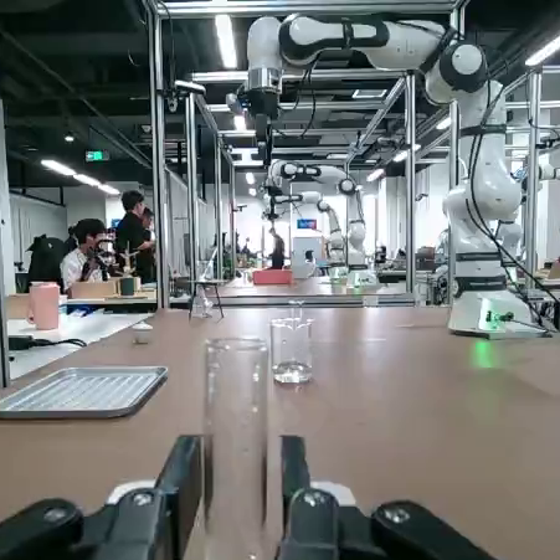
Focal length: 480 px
Distance of the test tube seen at x=236, y=461 from the gripper fingertips? Use cm. Around 2.4 centimetres.
